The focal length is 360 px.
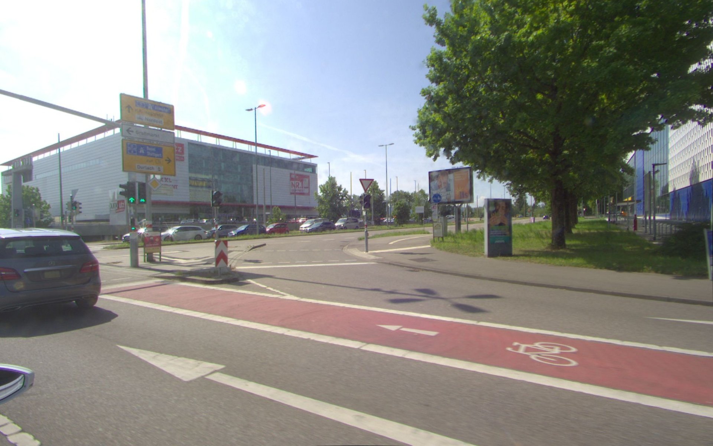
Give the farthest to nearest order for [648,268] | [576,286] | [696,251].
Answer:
[696,251] → [648,268] → [576,286]

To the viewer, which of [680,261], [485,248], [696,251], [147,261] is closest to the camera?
[680,261]

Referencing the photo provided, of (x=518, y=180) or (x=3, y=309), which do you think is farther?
(x=518, y=180)

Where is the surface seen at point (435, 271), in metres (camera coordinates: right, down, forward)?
(2.70, 1.38, 12.65)

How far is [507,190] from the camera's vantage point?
43.1 m

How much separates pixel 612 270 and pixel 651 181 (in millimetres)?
17453

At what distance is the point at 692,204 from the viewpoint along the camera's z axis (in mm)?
42628

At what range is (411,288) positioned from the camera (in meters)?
9.37

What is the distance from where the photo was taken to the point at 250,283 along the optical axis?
396 inches

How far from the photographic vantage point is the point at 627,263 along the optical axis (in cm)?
1218

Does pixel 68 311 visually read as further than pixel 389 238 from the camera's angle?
No

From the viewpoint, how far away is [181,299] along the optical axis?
7997 mm

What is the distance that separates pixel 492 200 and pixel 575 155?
3844 millimetres

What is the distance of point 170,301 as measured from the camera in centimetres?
764

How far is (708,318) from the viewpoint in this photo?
251 inches

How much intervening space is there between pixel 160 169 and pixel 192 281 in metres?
6.42

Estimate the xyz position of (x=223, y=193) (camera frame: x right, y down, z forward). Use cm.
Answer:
(-653, -171, 1785)

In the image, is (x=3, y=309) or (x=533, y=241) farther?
(x=533, y=241)

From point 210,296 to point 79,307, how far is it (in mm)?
2389

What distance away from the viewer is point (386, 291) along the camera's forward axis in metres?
8.85

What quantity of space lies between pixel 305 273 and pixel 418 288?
4.27 metres

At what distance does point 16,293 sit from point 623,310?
10.5 metres

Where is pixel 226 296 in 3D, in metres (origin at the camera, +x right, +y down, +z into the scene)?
(-2.97, 1.44, 8.28)
